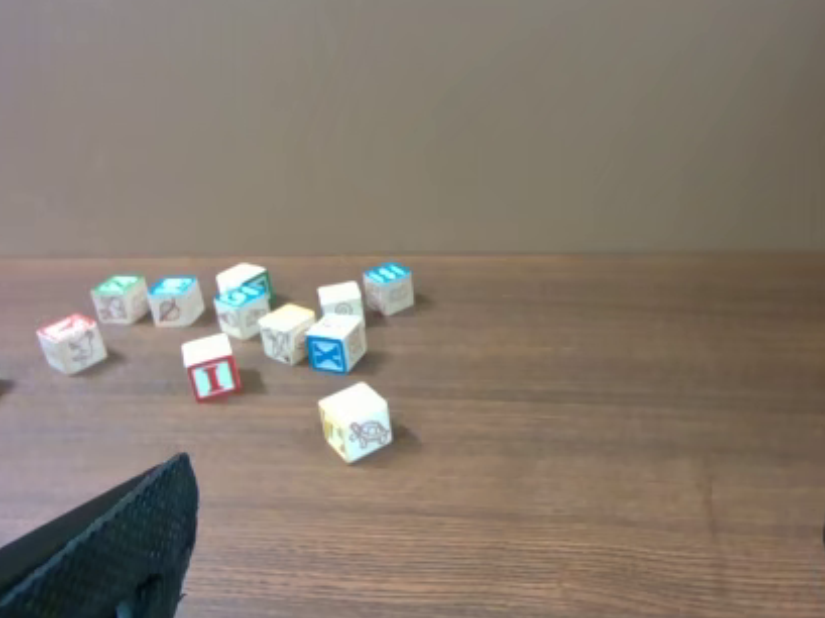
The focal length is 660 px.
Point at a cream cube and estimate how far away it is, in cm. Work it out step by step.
Position in the image: (287, 322)
Endpoints: (276, 361), (290, 306)
Size in the image = √((290 − 276)² + (361 − 306)²) = 57 px
Actual size ≈ 4.1 cm
Depth = focal length × actual size / size in the image = 660 × 4.1 / 57 = 47.5 cm
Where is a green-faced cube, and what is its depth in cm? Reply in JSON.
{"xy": [122, 305], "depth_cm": 53.3}
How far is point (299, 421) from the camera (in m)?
0.41
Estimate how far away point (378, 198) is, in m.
0.63
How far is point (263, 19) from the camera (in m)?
0.57
